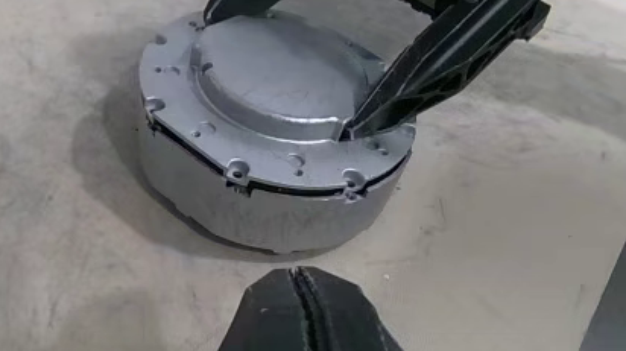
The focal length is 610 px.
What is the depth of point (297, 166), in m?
0.18
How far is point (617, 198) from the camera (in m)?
0.25
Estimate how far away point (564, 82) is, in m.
0.30
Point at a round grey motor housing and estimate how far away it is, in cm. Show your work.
Location: (251, 99)
Edge pixels: (140, 132), (414, 132)
Apparent size = 414 - 140 = 274 px
Real size ≈ 8.6 cm
Distance = focal length · real size / apparent size = 610 · 8.6 / 274 = 19.1 cm
